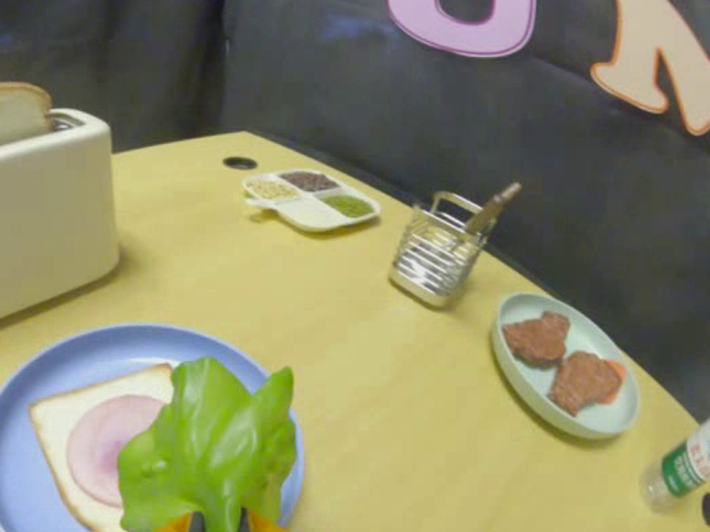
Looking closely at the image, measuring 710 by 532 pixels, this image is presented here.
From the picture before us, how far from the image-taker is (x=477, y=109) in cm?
67.3

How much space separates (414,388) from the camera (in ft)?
1.24

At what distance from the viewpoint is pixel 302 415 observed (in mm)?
321

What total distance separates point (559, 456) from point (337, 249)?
1.187ft

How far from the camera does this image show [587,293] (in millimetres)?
666

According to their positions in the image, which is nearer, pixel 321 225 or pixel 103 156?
pixel 103 156

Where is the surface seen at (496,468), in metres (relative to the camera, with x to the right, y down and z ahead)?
(0.129, 0.181, 0.324)

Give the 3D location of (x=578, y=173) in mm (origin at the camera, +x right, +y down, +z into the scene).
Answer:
(351, -176, 610)

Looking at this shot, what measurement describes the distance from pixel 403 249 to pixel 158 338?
0.28 metres

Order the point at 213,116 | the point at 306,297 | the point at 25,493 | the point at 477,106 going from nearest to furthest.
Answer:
the point at 25,493
the point at 306,297
the point at 477,106
the point at 213,116

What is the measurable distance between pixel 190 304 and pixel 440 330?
255mm

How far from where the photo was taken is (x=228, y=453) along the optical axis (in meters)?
0.13

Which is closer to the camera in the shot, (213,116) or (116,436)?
(116,436)

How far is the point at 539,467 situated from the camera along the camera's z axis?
0.34 meters

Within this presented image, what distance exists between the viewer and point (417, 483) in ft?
0.96

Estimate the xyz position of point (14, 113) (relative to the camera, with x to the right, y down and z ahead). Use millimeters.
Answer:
(-219, -140, 228)

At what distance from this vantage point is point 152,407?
0.796 feet

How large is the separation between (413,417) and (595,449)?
214 millimetres

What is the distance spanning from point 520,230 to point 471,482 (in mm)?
511

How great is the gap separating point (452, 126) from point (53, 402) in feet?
2.34

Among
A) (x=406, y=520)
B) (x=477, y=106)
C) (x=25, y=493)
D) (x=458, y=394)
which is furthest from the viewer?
(x=477, y=106)

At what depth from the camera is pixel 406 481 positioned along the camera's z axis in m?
0.29

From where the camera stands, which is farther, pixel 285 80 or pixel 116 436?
pixel 285 80
